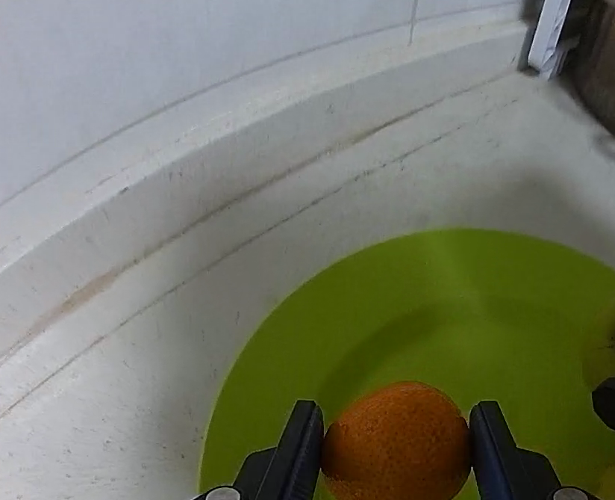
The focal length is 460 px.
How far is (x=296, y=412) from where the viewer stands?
0.105 meters

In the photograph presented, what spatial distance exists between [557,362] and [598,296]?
0.127ft

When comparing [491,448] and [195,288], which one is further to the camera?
[195,288]

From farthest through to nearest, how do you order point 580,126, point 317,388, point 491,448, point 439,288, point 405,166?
point 580,126 → point 405,166 → point 439,288 → point 317,388 → point 491,448

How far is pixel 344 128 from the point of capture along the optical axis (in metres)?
0.274

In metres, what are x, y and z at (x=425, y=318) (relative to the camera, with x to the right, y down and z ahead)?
(0.049, 0.028, 0.186)

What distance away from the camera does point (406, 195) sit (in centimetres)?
25.1

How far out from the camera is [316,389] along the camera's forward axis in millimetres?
166

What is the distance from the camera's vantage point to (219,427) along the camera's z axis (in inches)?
5.97

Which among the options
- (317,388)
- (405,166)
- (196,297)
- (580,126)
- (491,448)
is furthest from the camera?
(580,126)

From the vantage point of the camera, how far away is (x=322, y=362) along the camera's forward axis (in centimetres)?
17.2

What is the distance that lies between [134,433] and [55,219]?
0.101 m

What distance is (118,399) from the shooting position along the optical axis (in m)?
0.182

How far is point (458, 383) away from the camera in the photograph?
6.75 inches

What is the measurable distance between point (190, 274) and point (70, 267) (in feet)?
0.204

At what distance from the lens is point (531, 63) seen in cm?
33.5

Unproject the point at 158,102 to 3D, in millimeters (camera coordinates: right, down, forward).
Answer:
(-73, -70, 203)

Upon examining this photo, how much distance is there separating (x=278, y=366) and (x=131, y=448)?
7.3 centimetres

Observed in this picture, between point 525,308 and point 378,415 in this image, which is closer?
point 378,415

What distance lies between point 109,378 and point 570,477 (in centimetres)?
19.9

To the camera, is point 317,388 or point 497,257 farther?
point 497,257

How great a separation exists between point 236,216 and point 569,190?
20.2cm

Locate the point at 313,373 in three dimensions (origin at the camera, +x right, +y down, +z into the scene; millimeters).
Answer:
(2, 46, 169)
